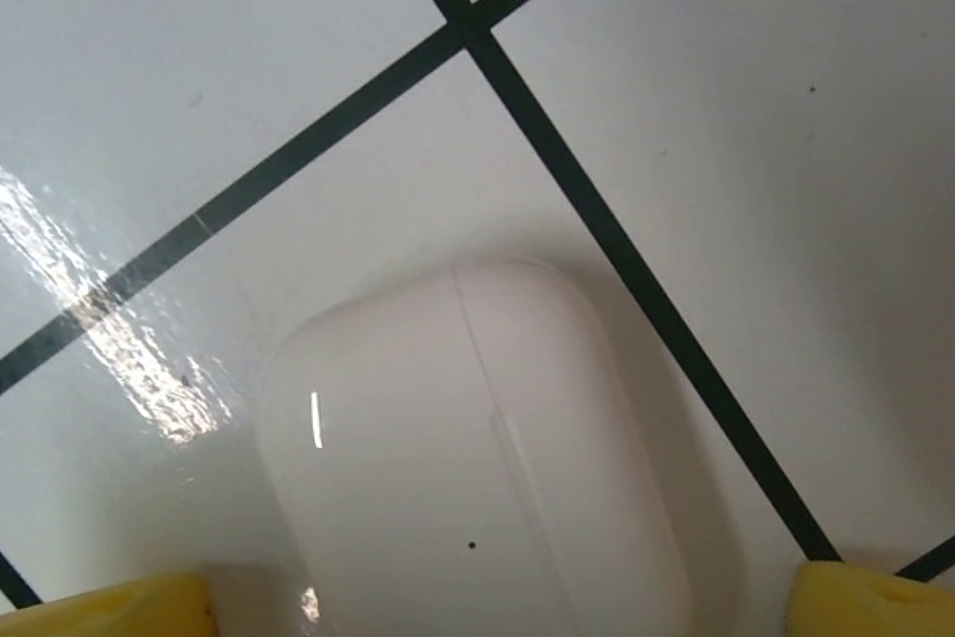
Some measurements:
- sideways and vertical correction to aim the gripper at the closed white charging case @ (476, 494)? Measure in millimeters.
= 3 left; 25 up
